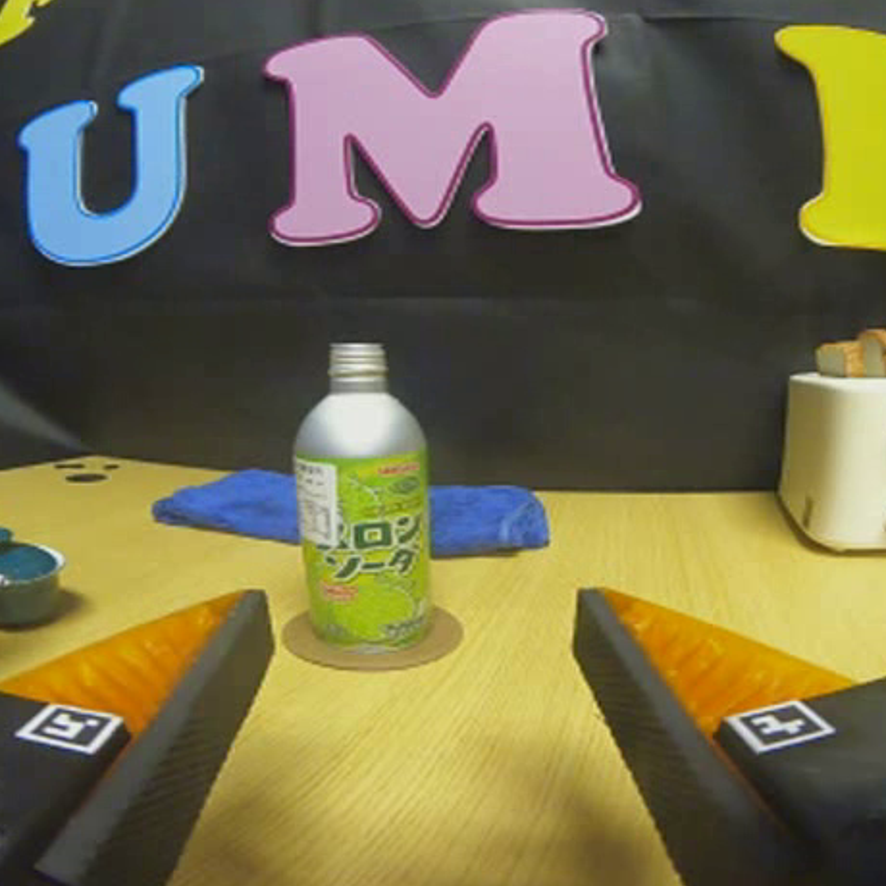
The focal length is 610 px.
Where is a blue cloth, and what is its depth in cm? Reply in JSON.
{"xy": [484, 519], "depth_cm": 50.3}
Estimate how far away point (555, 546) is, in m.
0.471
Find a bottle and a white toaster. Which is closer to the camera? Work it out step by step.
Bottle: at (364, 445), depth ≈ 28.3 cm
White toaster: at (877, 455), depth ≈ 35.4 cm
Comparison: 28.3 < 35.4
Closer: bottle
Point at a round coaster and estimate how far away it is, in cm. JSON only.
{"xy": [305, 644], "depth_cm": 31.4}
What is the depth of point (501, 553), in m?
0.462
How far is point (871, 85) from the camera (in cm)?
42.9
